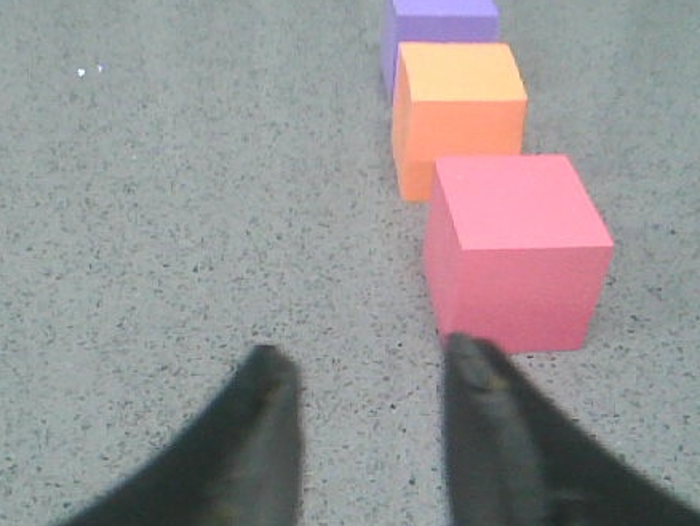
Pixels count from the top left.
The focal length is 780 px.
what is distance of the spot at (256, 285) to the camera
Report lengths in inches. Somewhere near 14.2 in.
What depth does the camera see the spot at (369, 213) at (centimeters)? Roughly 40.4 cm.
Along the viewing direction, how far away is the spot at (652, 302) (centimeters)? 36.3 cm, roughly.
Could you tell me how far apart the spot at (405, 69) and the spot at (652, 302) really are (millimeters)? It's about 167 mm.
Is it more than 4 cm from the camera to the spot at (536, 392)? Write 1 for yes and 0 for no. 1
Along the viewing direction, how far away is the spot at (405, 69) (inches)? It's 15.7 in away.
